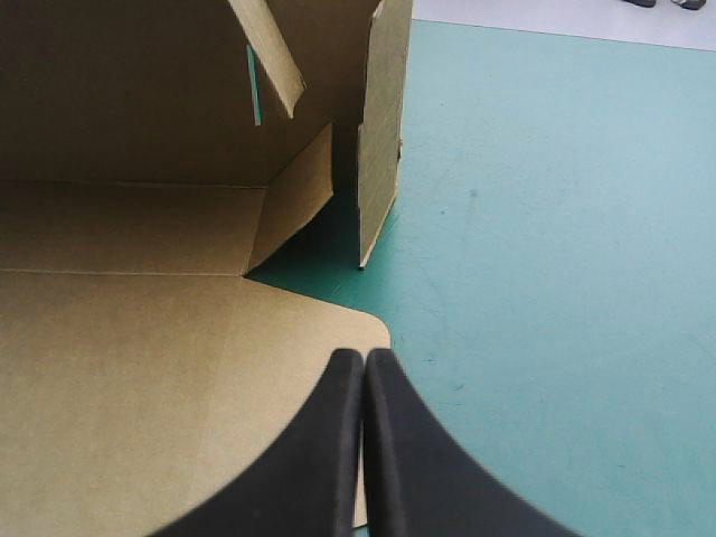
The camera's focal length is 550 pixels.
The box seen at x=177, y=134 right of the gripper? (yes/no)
no
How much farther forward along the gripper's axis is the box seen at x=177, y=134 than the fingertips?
11.0 inches
